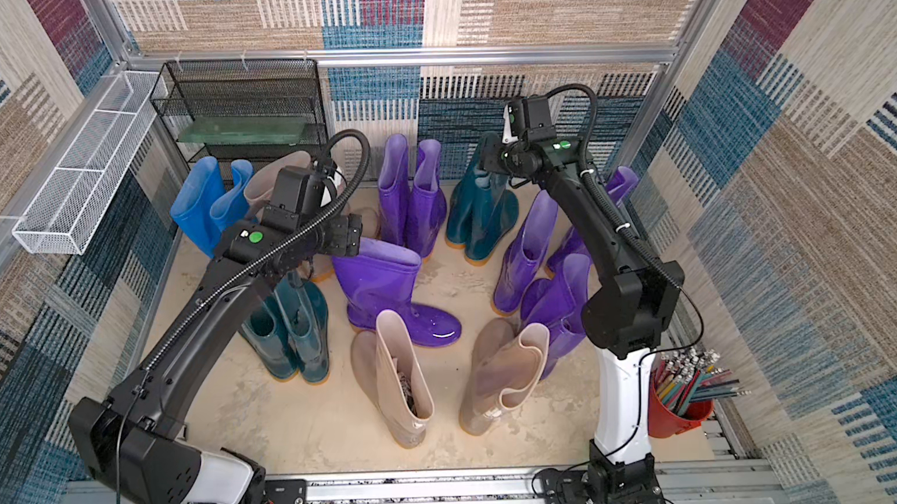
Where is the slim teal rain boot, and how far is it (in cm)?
(269, 335), 66.3 cm
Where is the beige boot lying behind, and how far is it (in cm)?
(519, 357), 65.3 cm
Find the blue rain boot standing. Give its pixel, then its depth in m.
(199, 192), 0.844 m
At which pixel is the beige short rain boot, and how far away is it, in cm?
(385, 355), 63.9 cm
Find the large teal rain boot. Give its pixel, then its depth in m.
(308, 333), 0.663 m
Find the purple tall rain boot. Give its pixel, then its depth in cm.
(394, 191), 86.4 cm
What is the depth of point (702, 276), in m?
0.936
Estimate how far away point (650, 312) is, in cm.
57.9
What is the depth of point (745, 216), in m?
0.819
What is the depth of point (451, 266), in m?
1.052
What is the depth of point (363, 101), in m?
1.074
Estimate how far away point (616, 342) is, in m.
0.576
